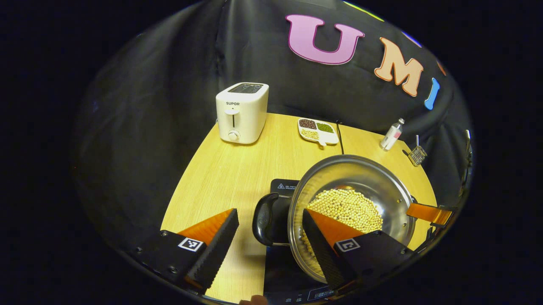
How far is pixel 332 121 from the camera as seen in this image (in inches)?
23.75

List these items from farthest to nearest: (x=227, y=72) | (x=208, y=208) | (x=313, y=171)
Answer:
(x=227, y=72) → (x=208, y=208) → (x=313, y=171)

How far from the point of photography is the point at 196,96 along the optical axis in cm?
39.4

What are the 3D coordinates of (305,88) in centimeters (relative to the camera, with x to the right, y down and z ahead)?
(14.5, -32.6, 50.4)

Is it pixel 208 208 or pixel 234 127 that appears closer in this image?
pixel 208 208

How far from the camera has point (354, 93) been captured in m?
0.462

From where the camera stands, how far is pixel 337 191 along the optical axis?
20.7 centimetres

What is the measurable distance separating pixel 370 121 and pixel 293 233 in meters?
0.713

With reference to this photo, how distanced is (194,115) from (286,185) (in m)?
0.425

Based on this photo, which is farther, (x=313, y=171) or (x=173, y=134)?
(x=173, y=134)

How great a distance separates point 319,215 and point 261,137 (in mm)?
345

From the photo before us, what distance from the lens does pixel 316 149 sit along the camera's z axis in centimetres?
41.7

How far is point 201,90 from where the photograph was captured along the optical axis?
0.406 meters

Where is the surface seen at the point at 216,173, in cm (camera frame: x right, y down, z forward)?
(-13.2, 5.0, 30.8)

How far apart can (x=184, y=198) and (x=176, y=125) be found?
262 millimetres

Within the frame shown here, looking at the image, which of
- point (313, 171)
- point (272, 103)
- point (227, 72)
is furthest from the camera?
point (272, 103)

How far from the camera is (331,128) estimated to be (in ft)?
1.682

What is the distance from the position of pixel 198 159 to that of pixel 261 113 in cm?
23.7

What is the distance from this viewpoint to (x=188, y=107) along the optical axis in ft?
1.221

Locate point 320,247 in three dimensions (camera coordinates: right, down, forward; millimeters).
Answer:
(41, 87, 82)

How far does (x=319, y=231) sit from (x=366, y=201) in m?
0.167

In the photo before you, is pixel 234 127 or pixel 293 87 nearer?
pixel 234 127

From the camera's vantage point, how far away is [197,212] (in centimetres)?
22.7
